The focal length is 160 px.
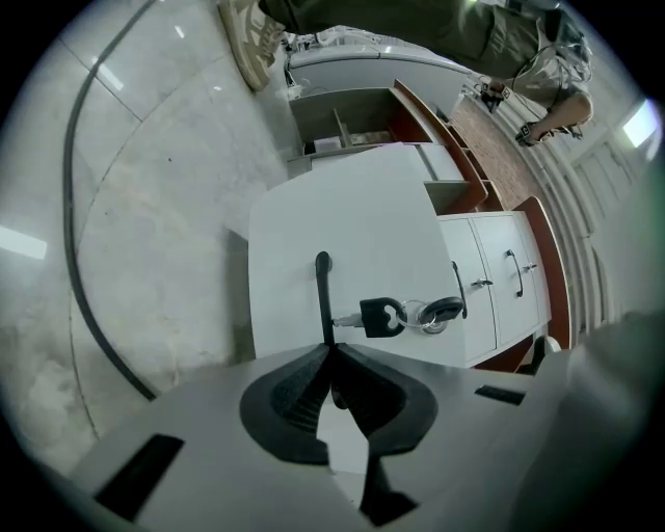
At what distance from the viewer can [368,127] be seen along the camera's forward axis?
943mm

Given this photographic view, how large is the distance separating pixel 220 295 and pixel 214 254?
0.057m

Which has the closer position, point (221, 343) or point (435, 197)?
point (221, 343)

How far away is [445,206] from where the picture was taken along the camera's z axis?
1.997ft

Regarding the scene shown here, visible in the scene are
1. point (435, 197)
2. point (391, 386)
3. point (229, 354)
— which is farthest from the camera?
point (435, 197)

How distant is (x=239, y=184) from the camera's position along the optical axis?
0.250m

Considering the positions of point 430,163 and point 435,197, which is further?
point 435,197

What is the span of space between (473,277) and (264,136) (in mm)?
641

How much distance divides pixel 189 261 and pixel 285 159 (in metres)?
0.580

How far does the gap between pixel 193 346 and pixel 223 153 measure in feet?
0.964

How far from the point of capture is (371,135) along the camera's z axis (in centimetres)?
105.1

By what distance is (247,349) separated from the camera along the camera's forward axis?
21.5 cm

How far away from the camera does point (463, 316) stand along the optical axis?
0.801 ft

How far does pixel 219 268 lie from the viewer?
193 mm

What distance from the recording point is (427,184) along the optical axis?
47.7 cm

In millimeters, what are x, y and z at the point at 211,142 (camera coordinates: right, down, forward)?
(-188, -194, 172)

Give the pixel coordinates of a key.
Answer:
[381, 316]

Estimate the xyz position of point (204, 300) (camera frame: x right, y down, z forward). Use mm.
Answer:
(-154, 42, 158)
